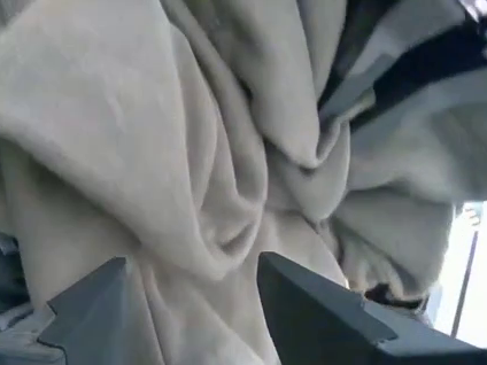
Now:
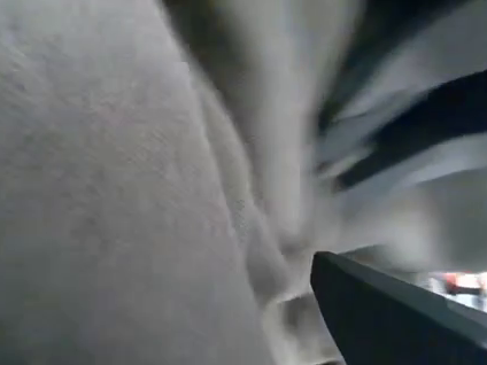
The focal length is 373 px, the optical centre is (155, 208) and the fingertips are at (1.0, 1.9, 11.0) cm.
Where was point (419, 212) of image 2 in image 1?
[430, 147]
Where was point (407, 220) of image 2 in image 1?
[421, 155]
